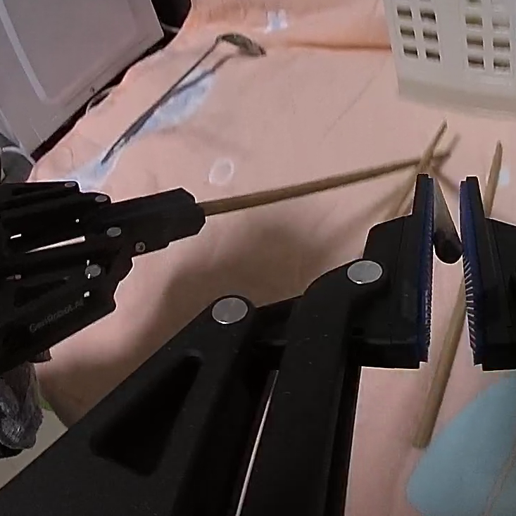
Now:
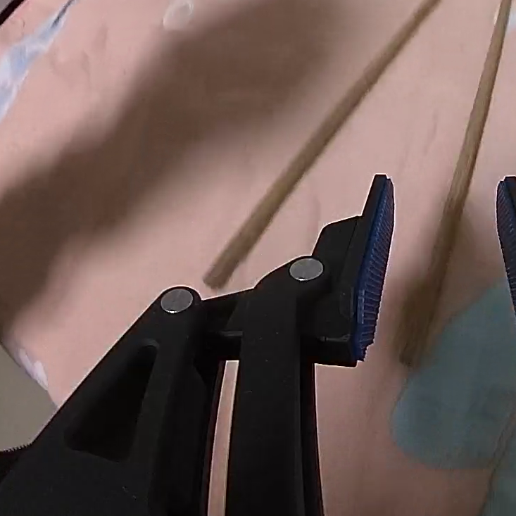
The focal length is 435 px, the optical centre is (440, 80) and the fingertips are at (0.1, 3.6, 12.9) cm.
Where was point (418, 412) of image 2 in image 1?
[426, 482]
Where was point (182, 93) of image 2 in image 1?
[233, 243]
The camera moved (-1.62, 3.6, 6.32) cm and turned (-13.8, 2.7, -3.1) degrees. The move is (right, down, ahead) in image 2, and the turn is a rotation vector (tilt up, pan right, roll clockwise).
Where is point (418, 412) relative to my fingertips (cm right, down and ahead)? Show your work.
Match in image 1: (426, 482)
Lens distortion: too large to triangulate
Estimated depth ~ 12.5 cm
Right of the camera ~ -0.8 cm
Down from the camera ~ 12.2 cm
From the fingertips = (right, down, depth) - fingertips = (-0.8, 12.2, 12.5) - (0.1, 3.6, 12.9) = (-0.9, 8.6, -0.4) cm
Is that point where the fingertips would close? no
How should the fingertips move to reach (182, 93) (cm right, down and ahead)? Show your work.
Match in image 1: (233, 243)
Lens distortion: large, but it mostly cancels out here
Corrected for the turn = (233, 243) rotated by (13.8, -2.7, 3.1) degrees = (214, 122)
Parallax in x = 214 - 182 = 32 px
Pixels from centre = 214 - 440 = -226 px
Depth = (focal length * move right - pixels from centre * move ahead) / parallax = (435 * (-1.62) - (-226) * 6.32) / 32 = (-704.7 - (-1428.32)) / 32 = 723.62 / 32 = 22.6 cm
Right of the camera ~ -15.3 cm
Down from the camera ~ 0.7 cm
From the fingertips = (right, down, depth) - fingertips = (-15.3, 0.7, 22.6) - (0.1, 3.6, 12.9) = (-15.4, -2.9, 9.7) cm
Is that point where the fingertips would close? no
